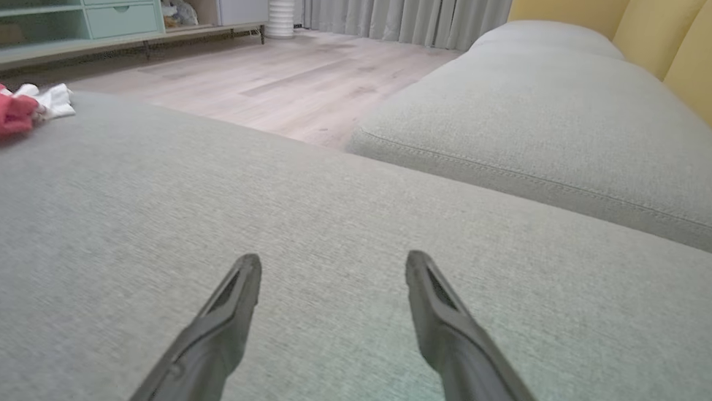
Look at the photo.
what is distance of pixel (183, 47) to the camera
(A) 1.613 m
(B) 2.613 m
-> B
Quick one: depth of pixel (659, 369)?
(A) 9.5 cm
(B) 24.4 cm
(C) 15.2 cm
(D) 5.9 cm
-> C
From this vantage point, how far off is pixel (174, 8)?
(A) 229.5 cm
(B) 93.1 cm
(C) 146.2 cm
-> A
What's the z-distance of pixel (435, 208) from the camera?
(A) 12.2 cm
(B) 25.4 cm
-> B
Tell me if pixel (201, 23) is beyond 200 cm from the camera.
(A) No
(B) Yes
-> B
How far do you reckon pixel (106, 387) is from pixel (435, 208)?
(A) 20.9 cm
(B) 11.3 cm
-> A
